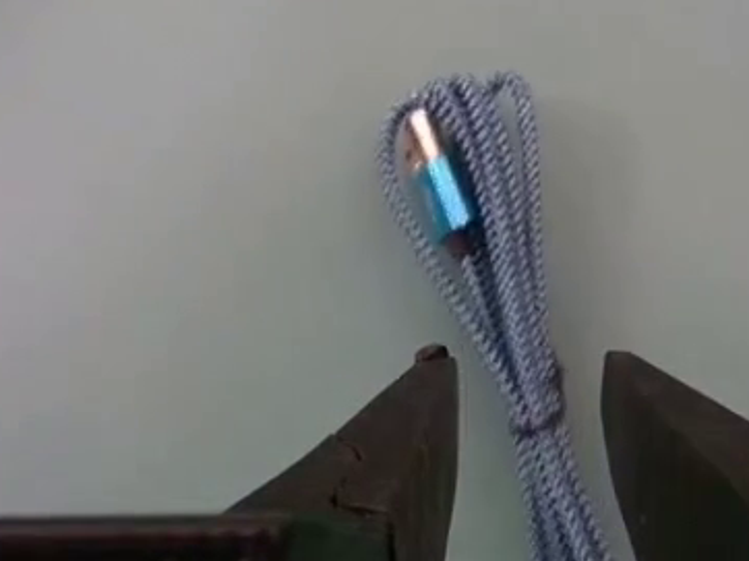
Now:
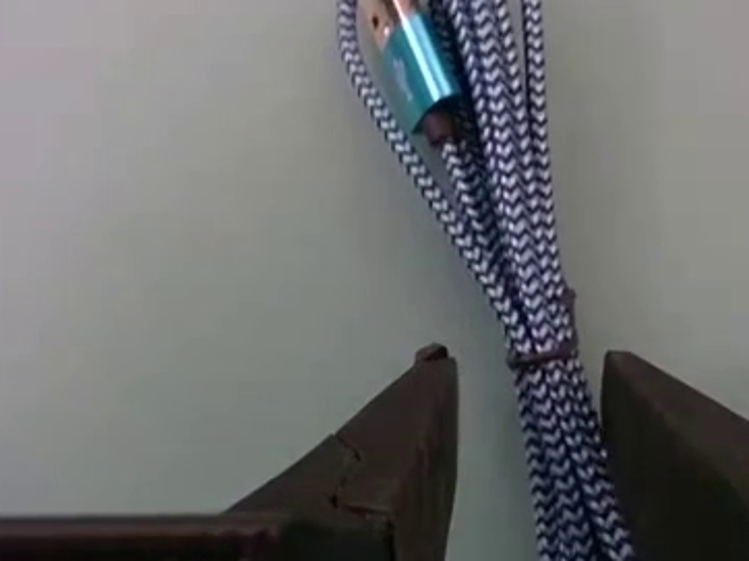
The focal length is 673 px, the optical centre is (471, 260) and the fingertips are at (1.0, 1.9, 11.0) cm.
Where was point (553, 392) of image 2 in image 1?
[545, 452]
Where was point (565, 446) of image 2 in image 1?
[552, 496]
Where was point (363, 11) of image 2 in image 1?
[399, 146]
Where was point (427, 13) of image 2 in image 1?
[449, 155]
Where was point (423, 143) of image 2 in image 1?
[446, 243]
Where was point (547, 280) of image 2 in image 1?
[541, 366]
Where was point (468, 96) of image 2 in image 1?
[480, 220]
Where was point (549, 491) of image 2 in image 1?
[538, 530]
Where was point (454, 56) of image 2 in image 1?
[470, 190]
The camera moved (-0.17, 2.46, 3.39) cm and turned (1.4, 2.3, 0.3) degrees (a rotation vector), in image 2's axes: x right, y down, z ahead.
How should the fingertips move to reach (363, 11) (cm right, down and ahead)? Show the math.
In image 1: (399, 146)
Lens distortion: small
Corrected for the turn = (399, 146) rotated by (-1.4, -2.3, -0.3) degrees = (371, 163)
Shift in y = 163 − 11 = 152 px
Pixels from centre = 163 − 260 = -97 px
Depth = (focal length × move down − pixels from centre × move ahead) / shift = (673 × 2.46 − (-97) × 3.39) / 152 = (1655.58 − (-328.83)) / 152 = 1984.41 / 152 = 13.1 cm
Right of the camera = (x − centre x) × depth / focal length = (363 − 471) × 13.1 / 673 = -2.1 cm
Down from the camera = (y − centre y) × depth / focal length = (11 − 260) × 13.1 / 673 = -4.8 cm
Offset = (right, down, depth) − fingertips = (-2.1, -4.8, 13.1) − (1.0, 1.9, 11.0) = (-3.1, -6.7, 2.1) cm
Between the fingers? no
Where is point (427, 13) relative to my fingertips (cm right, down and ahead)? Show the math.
In image 1: (449, 155)
Lens distortion: small
Corrected for the turn = (449, 155) rotated by (-1.4, -2.3, -0.3) degrees = (422, 172)
Shift in y = 172 − 13 = 159 px
Pixels from centre = 172 − 260 = -88 px
Depth = (focal length × move down − pixels from centre × move ahead) / shift = (673 × 2.46 − (-88) × 3.39) / 159 = (1655.58 − (-298.32)) / 159 = 1953.9 / 159 = 12.3 cm
Right of the camera = (x − centre x) × depth / focal length = (427 − 471) × 12.3 / 673 = -0.8 cm
Down from the camera = (y − centre y) × depth / focal length = (13 − 260) × 12.3 / 673 = -4.5 cm
Offset = (right, down, depth) − fingertips = (-0.8, -4.5, 12.3) − (1.0, 1.9, 11.0) = (-1.8, -6.4, 1.3) cm
Between the fingers? no
